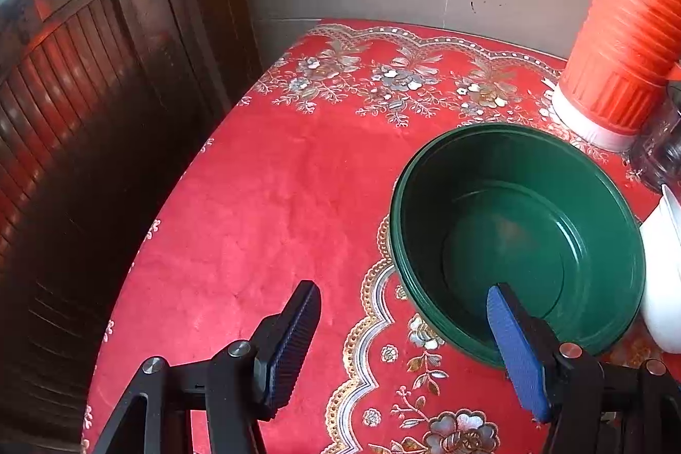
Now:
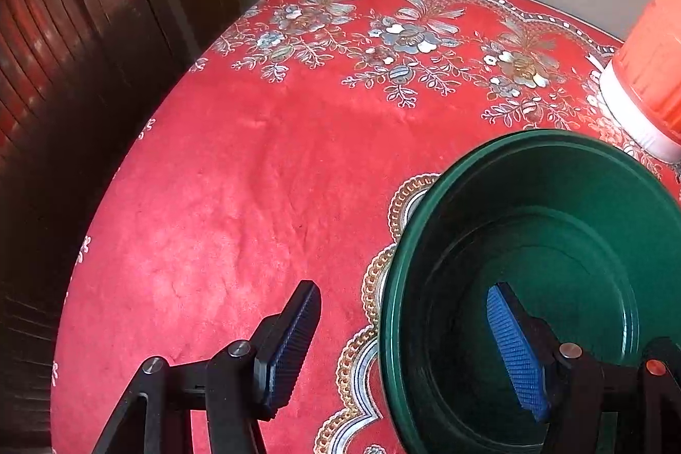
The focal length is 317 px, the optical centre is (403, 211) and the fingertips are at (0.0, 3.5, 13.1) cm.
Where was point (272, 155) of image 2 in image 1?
[311, 160]
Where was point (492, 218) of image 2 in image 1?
[461, 187]
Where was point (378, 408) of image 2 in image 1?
[392, 314]
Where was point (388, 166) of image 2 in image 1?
[393, 165]
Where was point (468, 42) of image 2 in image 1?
[445, 80]
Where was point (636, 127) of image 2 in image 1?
[580, 127]
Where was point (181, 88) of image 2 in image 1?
[234, 116]
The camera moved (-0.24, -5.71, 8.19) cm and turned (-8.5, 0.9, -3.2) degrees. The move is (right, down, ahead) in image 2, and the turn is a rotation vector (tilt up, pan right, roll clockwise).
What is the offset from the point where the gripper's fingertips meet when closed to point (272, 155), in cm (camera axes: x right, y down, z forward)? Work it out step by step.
In image 1: (311, 160)
Lens distortion: small
Corrected for the turn = (311, 160) rotated by (8.5, -0.9, 3.2) degrees = (306, 104)
Disparity in y = 104 - 155 = -51 px
Pixels from centre = 104 - 211 = -107 px
Depth = (focal length × move down - pixels from centre × move ahead) / disparity = (317 × (-5.71) - (-107) × 8.19) / (-51) = (-1810.07 - (-876.33)) / (-51) = -933.74 / (-51) = 18.3 cm
Right of the camera ≈ -8.1 cm
Down from the camera ≈ -3.5 cm
From the fingertips = (right, down, depth) - fingertips = (-8.1, -3.5, 18.3) - (0.0, 3.5, 13.1) = (-8.1, -7.0, 5.2) cm
Between the fingers? no
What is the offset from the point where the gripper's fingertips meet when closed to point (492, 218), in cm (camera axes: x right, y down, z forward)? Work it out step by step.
In image 1: (461, 187)
Lens distortion: small
Corrected for the turn = (461, 187) rotated by (8.5, -0.9, 3.2) degrees = (460, 142)
Disparity in y = 142 - 218 = -76 px
Pixels from centre = 142 - 211 = -69 px
Depth = (focal length × move down - pixels from centre × move ahead) / disparity = (317 × (-5.71) - (-69) × 8.19) / (-76) = (-1810.07 - (-565.11)) / (-76) = -1244.96 / (-76) = 16.4 cm
Right of the camera = (x - centre x) × depth / focal length = (492 - 403) × 16.4 / 317 = 4.6 cm
Down from the camera = (y - centre y) × depth / focal length = (218 - 211) × 16.4 / 317 = 0.4 cm
From the fingertips = (right, down, depth) - fingertips = (4.6, 0.4, 16.4) - (0.0, 3.5, 13.1) = (4.6, -3.1, 3.3) cm
Between the fingers? no
